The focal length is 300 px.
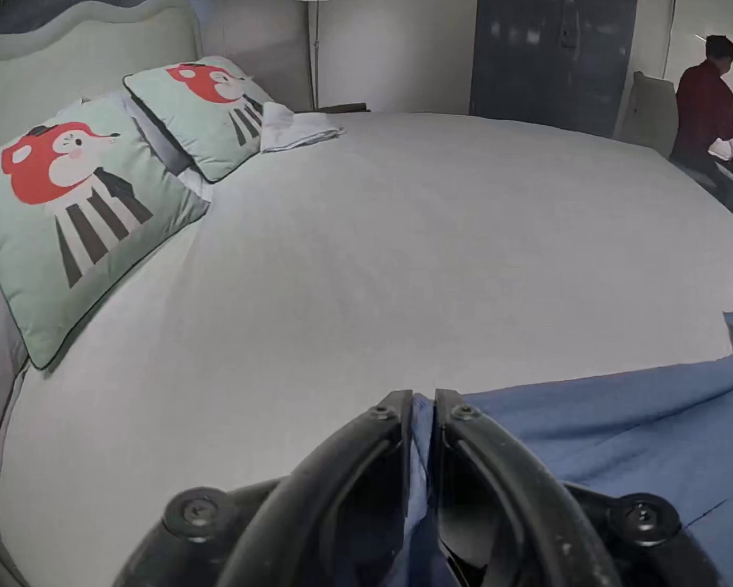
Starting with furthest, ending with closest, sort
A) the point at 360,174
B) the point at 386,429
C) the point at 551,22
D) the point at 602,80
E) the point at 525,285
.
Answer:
the point at 602,80 → the point at 551,22 → the point at 360,174 → the point at 525,285 → the point at 386,429

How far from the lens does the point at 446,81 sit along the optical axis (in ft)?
6.46

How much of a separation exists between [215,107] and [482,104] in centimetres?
226.8

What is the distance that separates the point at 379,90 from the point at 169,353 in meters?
2.51

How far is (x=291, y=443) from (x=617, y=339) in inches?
12.76

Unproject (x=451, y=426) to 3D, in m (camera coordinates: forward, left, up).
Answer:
(0.083, -0.024, -0.040)

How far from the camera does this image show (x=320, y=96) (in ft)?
7.13

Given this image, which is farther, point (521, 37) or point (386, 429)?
point (521, 37)

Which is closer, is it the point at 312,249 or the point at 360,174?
the point at 312,249

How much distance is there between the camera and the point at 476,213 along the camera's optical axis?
1.368ft

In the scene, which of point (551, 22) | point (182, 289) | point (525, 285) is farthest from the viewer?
point (551, 22)

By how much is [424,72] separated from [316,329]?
248.1 cm

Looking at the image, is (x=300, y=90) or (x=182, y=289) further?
(x=300, y=90)

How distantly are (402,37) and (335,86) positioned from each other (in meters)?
0.68

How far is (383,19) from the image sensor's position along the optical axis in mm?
1672

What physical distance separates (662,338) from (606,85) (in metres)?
2.84

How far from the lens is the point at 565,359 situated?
0.766ft

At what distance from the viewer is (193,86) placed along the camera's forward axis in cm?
55.5

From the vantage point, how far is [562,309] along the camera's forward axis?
0.899ft

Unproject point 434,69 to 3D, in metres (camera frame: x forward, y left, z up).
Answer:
(1.912, -0.468, 1.785)

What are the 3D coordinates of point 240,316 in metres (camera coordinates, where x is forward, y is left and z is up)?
(0.314, 0.138, -0.026)

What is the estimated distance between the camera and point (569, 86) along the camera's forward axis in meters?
1.71

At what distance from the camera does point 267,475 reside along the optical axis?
0.648ft
